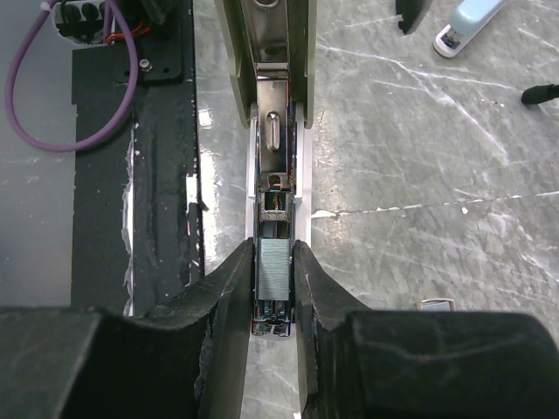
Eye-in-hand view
Input: Give the 3D distance separating point (x=51, y=74) and point (x=125, y=16). Roughly is fine. Tell me briefly.
Output: Looks like 10 centimetres.
Input: Work out how far point (x=453, y=264) is from point (x=158, y=48). Roughly is fine. Tell me briefly.
Output: roughly 37 centimetres
Input: what is distance between point (x=430, y=53) and point (x=518, y=89)
Roughly is fine. Tell me briefly.
Output: Estimated: 10 centimetres.
